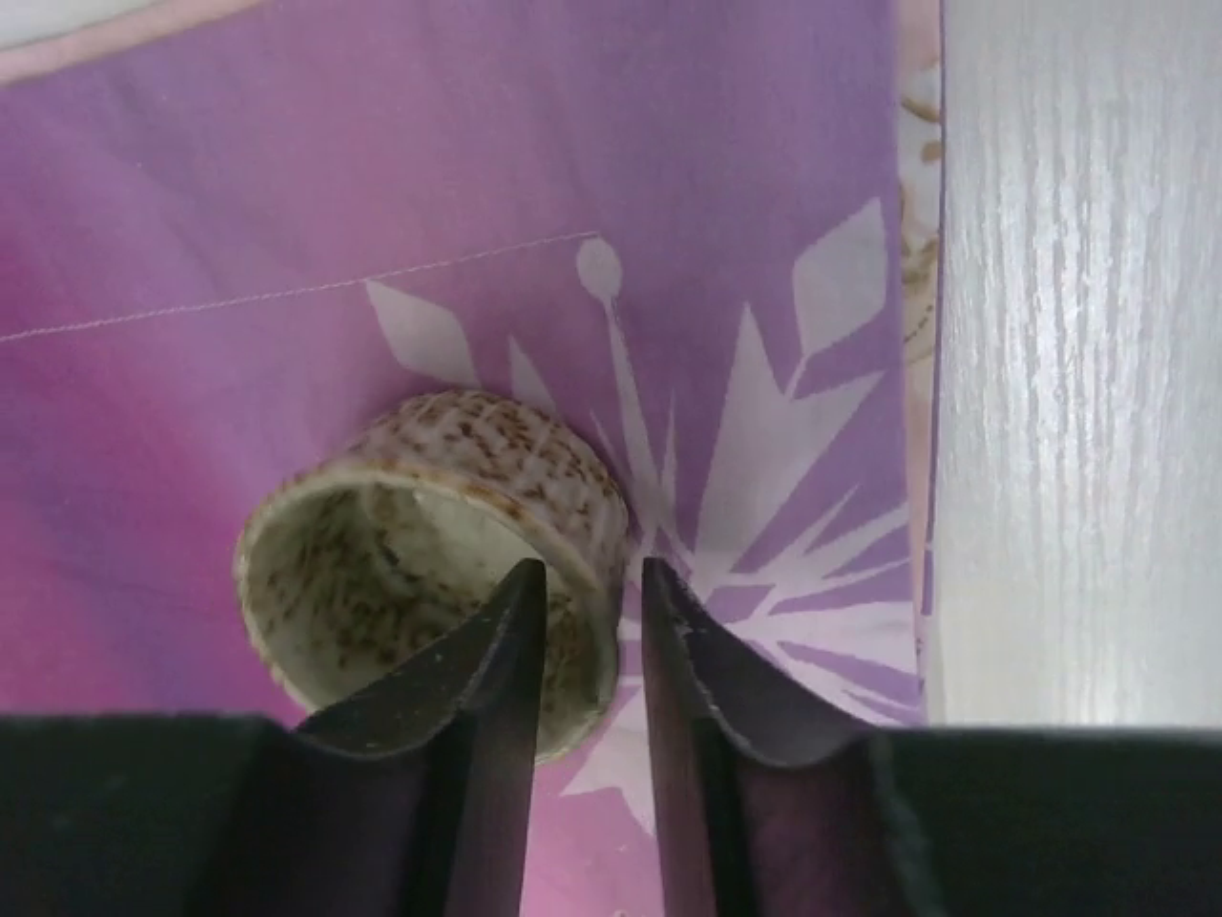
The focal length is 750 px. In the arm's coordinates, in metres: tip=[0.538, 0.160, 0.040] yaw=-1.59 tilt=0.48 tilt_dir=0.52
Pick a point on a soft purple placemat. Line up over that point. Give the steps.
Soft purple placemat: at (291, 218)
Going straight down, the gripper lands at: (592, 566)
Gap right in the picture ~ -0.061 m
Gap up in the picture ~ 0.063 m
Picture right, in the arm's axes = (cos(yaw), sin(yaw)) = (cos(-1.59), sin(-1.59)) = (-0.019, -1.000)
Picture up, in the arm's axes = (-sin(yaw), cos(yaw)) = (1.000, -0.019)
Move = gap right * picture right + gap up * picture up = -0.061 * (-0.019, -1.000) + 0.063 * (1.000, -0.019) = (0.064, 0.060) m
New position = tip + move = (0.538, 0.160) + (0.064, 0.060) = (0.602, 0.220) m
Distance to move = sqrt(0.064**2 + 0.060**2) = 0.088 m
Lined up to begin with (within 0.02 m)? 0.088 >= 0.02, so no
